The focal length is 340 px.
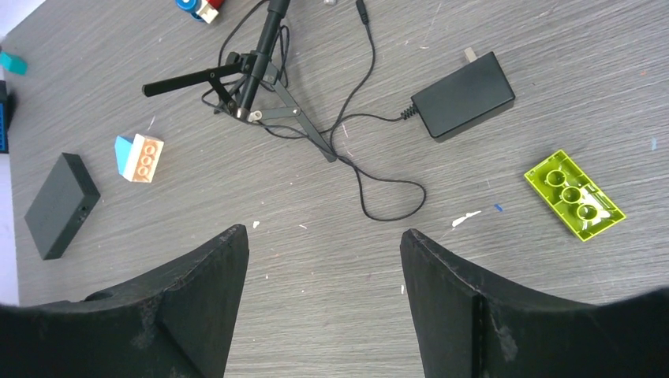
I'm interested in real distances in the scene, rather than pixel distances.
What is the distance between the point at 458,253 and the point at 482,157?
88mm

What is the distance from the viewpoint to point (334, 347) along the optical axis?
354 millimetres

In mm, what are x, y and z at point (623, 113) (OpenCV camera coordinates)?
(223, -61, 257)

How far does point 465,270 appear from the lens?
0.304ft

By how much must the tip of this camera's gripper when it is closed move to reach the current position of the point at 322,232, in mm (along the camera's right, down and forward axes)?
(-6, 24, 217)

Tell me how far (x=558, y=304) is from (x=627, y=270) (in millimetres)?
266

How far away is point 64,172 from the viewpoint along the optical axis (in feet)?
1.794

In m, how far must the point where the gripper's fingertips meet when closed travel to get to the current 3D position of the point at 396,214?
0.194

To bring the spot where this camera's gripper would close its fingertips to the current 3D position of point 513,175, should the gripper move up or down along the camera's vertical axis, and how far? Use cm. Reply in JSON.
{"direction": "up", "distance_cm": 3.3}

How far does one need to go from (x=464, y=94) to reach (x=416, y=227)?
0.411 ft

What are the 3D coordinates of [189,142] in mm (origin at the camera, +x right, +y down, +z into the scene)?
(-190, -68, 459)

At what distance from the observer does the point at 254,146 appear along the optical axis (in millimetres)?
411

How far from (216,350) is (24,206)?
2.534ft

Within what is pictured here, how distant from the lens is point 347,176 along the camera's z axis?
356 mm

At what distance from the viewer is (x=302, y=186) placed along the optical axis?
0.379 m

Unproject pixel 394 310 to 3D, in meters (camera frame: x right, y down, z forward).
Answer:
(0.061, 0.114, 0.329)

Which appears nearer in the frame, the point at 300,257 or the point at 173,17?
the point at 300,257

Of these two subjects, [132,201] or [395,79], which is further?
[132,201]

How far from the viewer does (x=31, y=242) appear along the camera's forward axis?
63.4 centimetres

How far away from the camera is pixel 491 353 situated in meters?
0.068

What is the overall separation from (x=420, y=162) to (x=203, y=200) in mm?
282

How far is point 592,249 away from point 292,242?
0.899ft

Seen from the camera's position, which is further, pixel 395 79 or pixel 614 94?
pixel 395 79

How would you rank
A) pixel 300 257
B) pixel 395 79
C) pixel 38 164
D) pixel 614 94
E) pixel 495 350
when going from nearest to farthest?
pixel 495 350 < pixel 614 94 < pixel 395 79 < pixel 300 257 < pixel 38 164

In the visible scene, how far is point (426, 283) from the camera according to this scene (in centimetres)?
11.0

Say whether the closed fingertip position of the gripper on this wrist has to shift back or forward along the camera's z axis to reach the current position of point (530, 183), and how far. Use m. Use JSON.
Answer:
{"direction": "forward", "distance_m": 0.120}

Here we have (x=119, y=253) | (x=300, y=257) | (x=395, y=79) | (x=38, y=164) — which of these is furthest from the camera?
(x=38, y=164)
